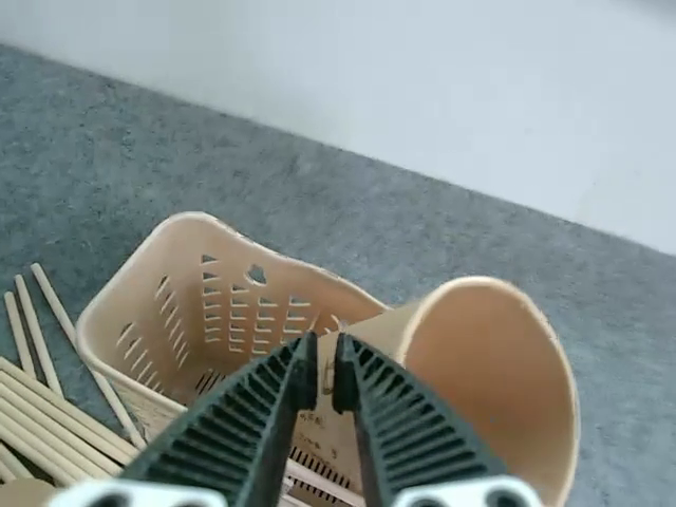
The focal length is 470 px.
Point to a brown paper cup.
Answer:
[475, 370]

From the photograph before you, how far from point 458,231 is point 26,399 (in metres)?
0.353

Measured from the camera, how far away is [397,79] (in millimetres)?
406

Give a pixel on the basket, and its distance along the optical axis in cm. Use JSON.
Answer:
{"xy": [211, 306], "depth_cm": 26.4}

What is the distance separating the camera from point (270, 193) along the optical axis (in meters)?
0.421

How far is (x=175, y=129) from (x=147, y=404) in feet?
1.058

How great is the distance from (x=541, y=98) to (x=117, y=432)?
39.5cm

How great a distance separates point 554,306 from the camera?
0.422m

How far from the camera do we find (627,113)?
0.390 m

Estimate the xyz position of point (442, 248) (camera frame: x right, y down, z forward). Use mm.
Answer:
(83, -5, 430)

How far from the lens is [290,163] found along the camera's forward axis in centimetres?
44.7

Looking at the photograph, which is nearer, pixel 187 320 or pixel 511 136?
pixel 187 320

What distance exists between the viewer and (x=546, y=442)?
15.6 centimetres

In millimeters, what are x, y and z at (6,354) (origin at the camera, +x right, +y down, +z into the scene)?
(-217, 63, 300)

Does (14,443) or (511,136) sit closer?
(14,443)

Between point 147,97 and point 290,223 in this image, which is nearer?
point 290,223

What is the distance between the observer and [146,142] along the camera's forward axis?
0.421 meters

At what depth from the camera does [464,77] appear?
39.3 centimetres

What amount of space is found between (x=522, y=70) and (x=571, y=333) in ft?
0.730
